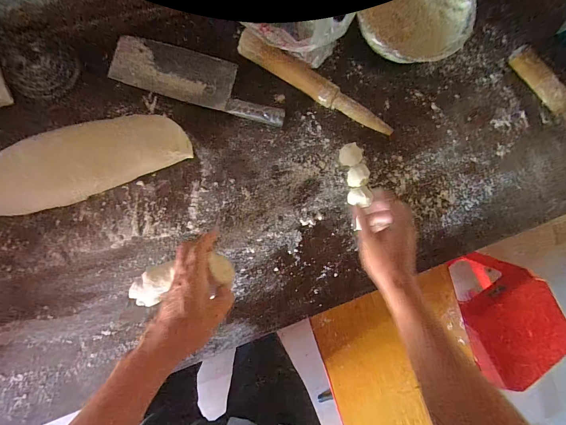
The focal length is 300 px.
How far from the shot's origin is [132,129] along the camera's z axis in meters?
0.43

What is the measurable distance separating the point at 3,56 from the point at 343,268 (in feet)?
2.09

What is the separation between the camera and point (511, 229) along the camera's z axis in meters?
0.63

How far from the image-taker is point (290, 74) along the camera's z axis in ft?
1.70

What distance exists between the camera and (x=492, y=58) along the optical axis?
0.61 metres

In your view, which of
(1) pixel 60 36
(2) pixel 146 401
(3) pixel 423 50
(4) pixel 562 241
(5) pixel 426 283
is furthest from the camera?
(4) pixel 562 241

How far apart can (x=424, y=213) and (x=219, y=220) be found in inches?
15.62

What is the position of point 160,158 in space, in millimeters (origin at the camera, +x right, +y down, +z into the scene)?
(-190, -83, 459)

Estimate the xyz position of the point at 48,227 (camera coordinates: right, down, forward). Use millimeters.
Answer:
(-375, 24, 474)

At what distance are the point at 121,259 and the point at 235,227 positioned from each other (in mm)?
194

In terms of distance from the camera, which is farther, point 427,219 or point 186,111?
point 427,219

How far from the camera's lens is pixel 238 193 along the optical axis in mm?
522

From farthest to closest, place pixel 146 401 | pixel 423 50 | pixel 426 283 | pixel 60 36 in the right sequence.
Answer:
pixel 426 283
pixel 423 50
pixel 60 36
pixel 146 401

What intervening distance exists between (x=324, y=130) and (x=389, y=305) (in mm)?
327

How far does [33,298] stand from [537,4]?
1.09 metres

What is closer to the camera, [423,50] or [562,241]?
[423,50]

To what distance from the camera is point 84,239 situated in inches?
19.02

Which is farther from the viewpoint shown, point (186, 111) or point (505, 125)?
point (505, 125)

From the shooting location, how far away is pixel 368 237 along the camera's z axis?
0.40 meters

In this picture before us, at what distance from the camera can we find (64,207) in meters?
0.48

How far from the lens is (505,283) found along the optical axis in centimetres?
90.0

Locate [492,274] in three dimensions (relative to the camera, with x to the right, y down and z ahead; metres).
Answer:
(0.829, 0.245, 1.173)

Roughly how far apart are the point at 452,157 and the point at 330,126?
258 millimetres
